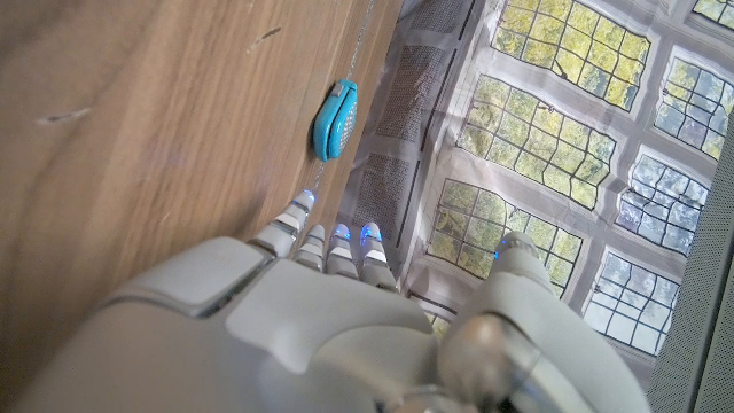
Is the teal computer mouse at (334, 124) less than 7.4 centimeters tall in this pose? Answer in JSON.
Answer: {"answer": true}
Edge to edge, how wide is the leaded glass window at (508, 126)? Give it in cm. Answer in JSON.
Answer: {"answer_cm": 14.9}
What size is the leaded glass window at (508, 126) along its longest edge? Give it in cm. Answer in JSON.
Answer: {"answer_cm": 34.5}
